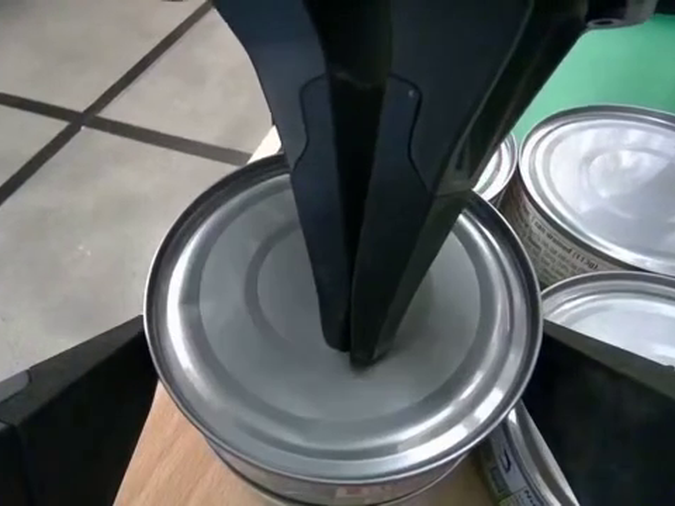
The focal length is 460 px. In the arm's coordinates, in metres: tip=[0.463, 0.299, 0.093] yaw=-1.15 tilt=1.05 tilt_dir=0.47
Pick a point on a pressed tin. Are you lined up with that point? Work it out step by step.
Pressed tin: at (281, 380)
Where the gripper would land if lowered straight down: (340, 336)
Gap right in the image: about -0.012 m
Gap up in the image: about -0.018 m
Image right, in the arm's axes = (cos(yaw), sin(yaw)) = (cos(-1.15), sin(-1.15)) = (0.408, -0.913)
Image up, in the arm's axes = (-sin(yaw), cos(yaw)) = (0.913, 0.408)
Move = gap right * image right + gap up * image up = -0.012 * (0.408, -0.913) + (-0.018) * (0.913, 0.408) = (-0.021, 0.004) m
Target = tip + move = (0.463, 0.299) + (-0.021, 0.004) = (0.442, 0.303) m
Distance to move = sqrt((-0.021)^2 + 0.004^2) = 0.021 m
Lined up (within 0.02 m)? 0.021 >= 0.02, so no
